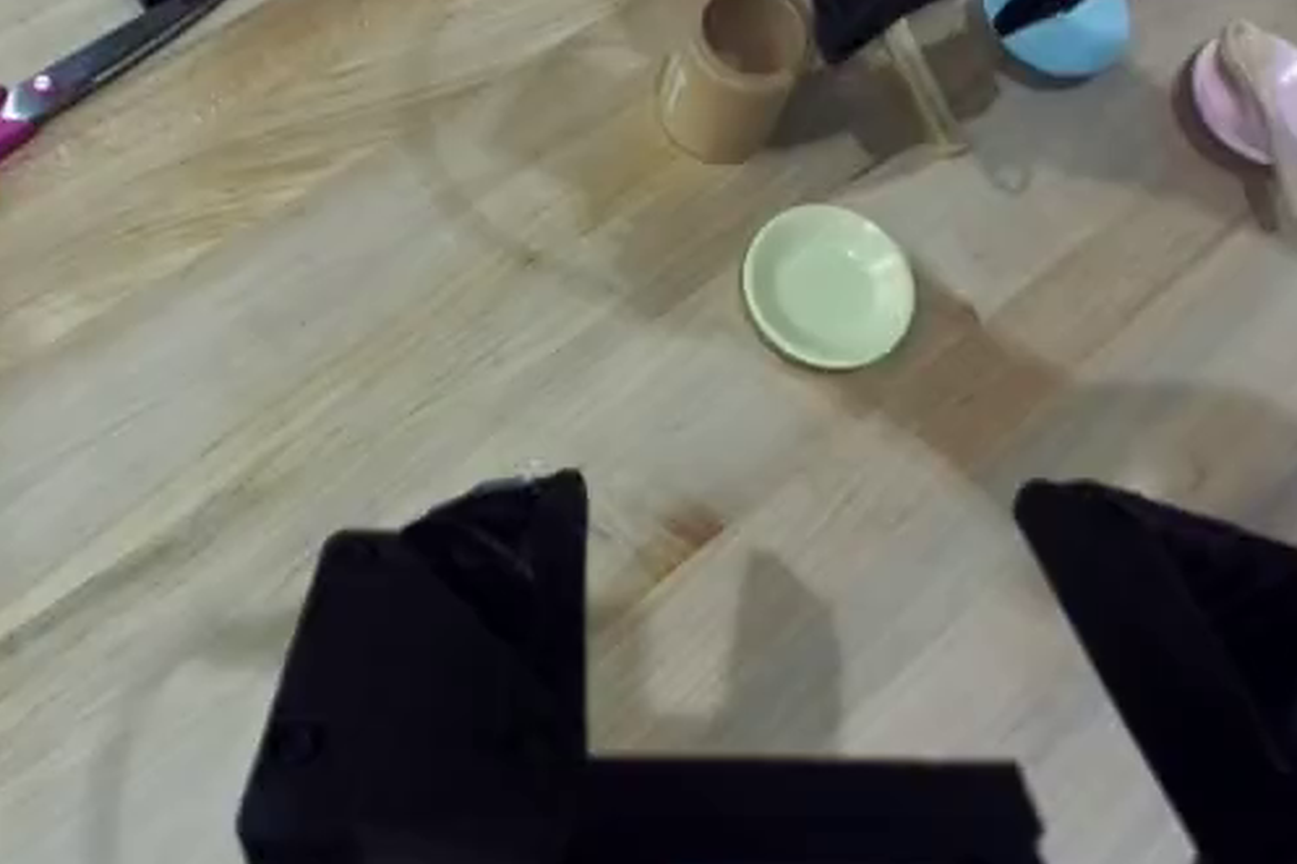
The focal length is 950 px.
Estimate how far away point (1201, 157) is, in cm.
48.8
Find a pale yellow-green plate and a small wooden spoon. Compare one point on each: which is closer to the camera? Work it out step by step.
Pale yellow-green plate: pixel (825, 270), depth ~ 43.6 cm
Small wooden spoon: pixel (1243, 45), depth ~ 49.1 cm
Depths: 43.6 < 49.1
Closer to the camera: pale yellow-green plate
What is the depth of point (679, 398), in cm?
41.5
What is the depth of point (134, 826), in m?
0.342
